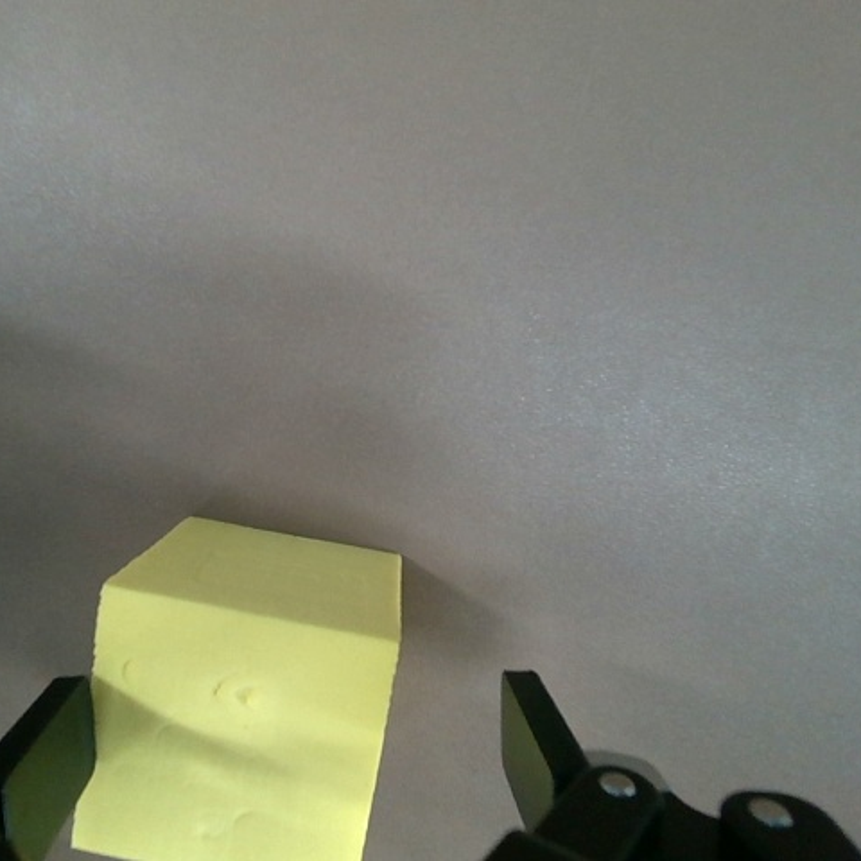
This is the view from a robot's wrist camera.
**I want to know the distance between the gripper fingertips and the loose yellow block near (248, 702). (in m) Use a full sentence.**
From the fingertips, the distance to the loose yellow block near (248, 702) comes to 0.03 m.

